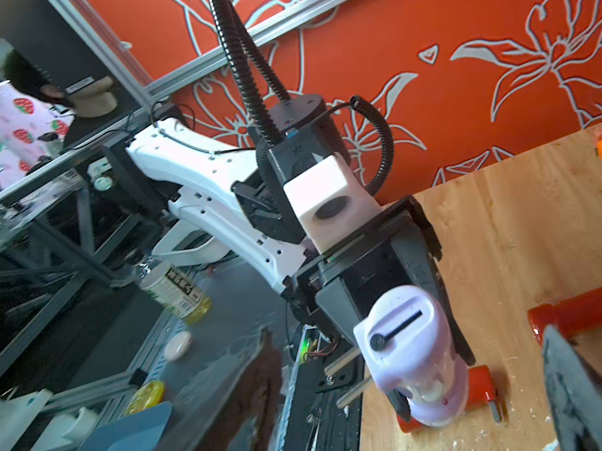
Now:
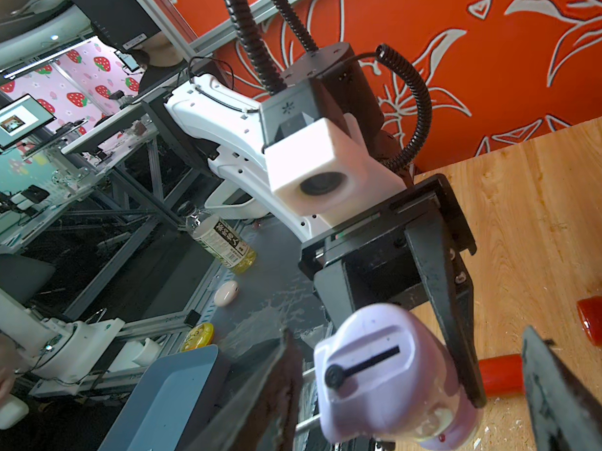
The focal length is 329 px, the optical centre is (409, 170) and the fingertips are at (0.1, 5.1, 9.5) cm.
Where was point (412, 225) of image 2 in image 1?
[396, 236]
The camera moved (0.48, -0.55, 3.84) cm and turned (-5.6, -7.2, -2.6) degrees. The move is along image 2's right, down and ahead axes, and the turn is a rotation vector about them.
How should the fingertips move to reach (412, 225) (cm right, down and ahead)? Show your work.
Match in image 1: (396, 236)
Lens distortion: small, but non-square pixels can throw off triangulation
Depth by eye ≈ 18.3 cm
Right of the camera ≈ 0.2 cm
Down from the camera ≈ 2.9 cm
Offset = (right, down, depth) − fingertips = (0.2, 2.9, 18.3) − (0.1, 5.1, 9.5) = (0.1, -2.2, 8.8) cm
If I closed now, would that point be between the fingertips? no
